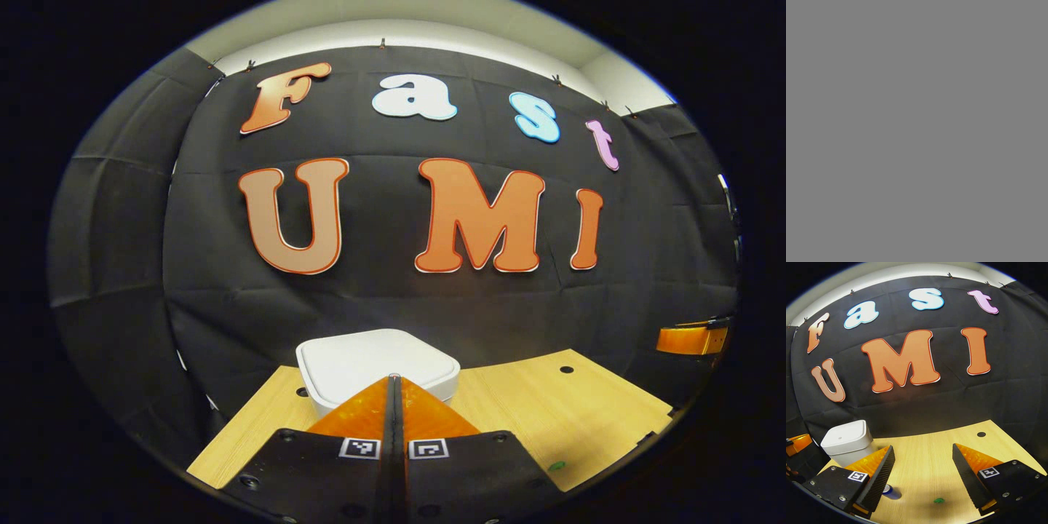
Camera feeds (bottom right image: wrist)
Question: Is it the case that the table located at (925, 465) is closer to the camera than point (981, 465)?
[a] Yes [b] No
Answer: b

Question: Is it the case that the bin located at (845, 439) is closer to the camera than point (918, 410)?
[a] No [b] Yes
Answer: b

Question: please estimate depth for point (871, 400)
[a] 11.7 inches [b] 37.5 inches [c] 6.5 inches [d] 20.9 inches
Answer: d

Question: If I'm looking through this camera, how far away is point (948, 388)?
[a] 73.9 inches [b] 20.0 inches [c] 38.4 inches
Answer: b

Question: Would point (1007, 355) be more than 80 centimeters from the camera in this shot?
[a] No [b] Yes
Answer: a

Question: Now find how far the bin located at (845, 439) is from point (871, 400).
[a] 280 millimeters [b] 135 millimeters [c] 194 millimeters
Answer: a

